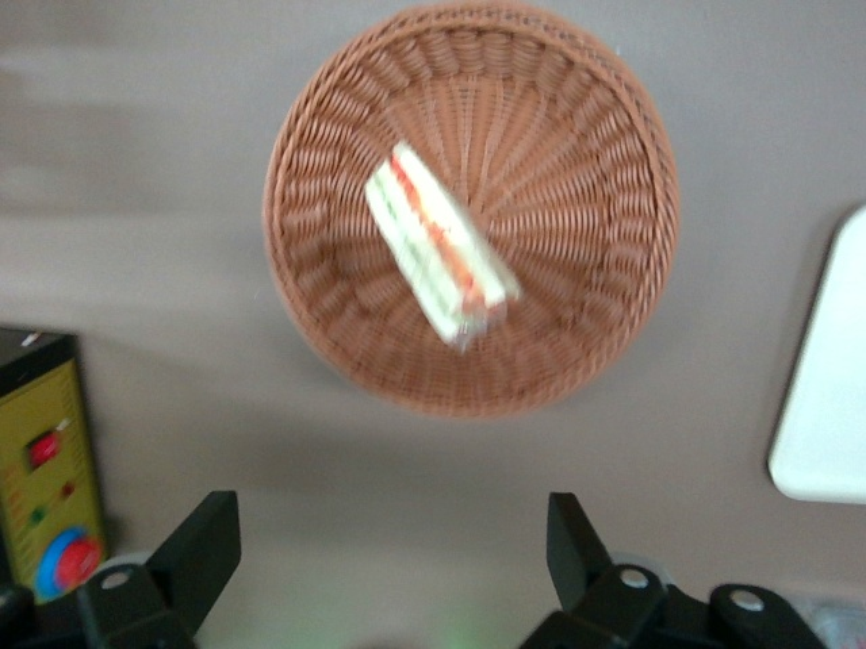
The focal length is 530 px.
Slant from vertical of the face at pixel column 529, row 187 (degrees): 87 deg
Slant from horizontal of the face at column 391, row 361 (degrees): 56 deg
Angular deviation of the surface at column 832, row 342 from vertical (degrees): 90 deg
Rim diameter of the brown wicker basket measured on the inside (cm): 27.6 cm
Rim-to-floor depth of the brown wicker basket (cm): 4.3 cm
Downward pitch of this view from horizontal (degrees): 71 deg
